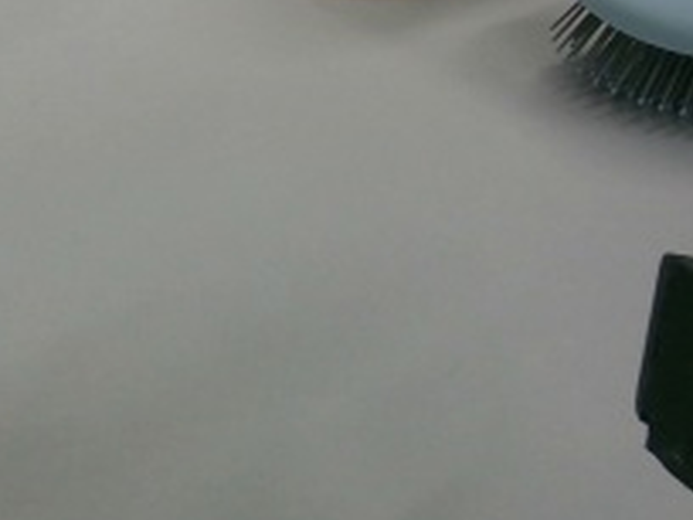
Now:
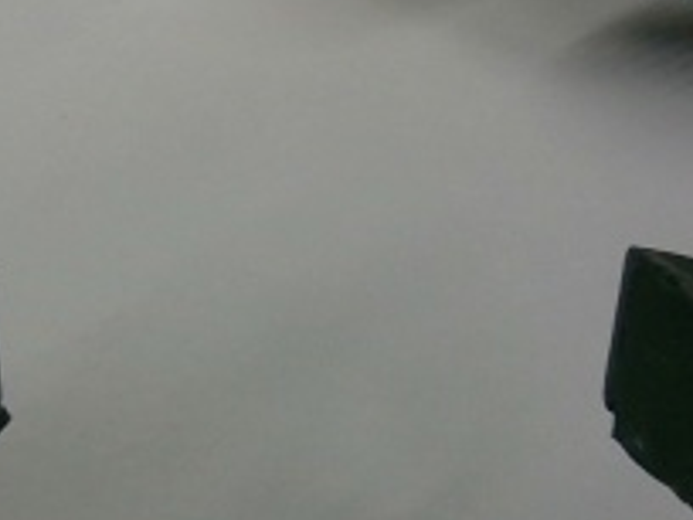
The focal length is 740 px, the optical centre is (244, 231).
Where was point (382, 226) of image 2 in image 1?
[332, 232]
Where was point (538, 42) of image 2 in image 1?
[499, 71]
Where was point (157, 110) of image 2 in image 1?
[126, 105]
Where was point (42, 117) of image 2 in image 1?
[12, 103]
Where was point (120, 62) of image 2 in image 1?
[95, 57]
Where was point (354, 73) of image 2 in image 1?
[321, 86]
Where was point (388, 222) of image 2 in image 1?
[338, 229]
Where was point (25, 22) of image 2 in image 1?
[5, 10]
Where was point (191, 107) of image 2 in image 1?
[160, 105]
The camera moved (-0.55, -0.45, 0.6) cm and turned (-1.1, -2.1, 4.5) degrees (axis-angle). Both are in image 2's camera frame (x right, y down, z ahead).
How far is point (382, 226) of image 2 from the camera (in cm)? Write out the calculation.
Same point in image 1: (332, 232)
Lens distortion: small
With the camera's turn undone = (332, 232) rotated by (1.1, 2.1, -4.5) degrees = (359, 210)
Parallax in x = 359 − 382 = -23 px
Pixels from centre = 359 − 244 = 115 px
Depth = (focal length × move right − pixels from centre × move ahead) / parallax = (740 × (-0.55) − 115 × 0.6) / (-23) = (-407 − 69) / (-23) = -476 / (-23) = 20.7 cm
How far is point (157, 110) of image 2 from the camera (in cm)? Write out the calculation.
Same point in image 1: (126, 105)
Lens distortion: small
With the camera's turn undone = (126, 105) rotated by (1.1, 2.1, -4.5) degrees = (143, 100)
Parallax in x = 143 − 157 = -14 px
Pixels from centre = 143 − 244 = -101 px
Depth = (focal length × move right − pixels from centre × move ahead) / parallax = (740 × (-0.55) − (-101) × 0.6) / (-14) = (-407 − (-60.6)) / (-14) = -346.4 / (-14) = 24.7 cm
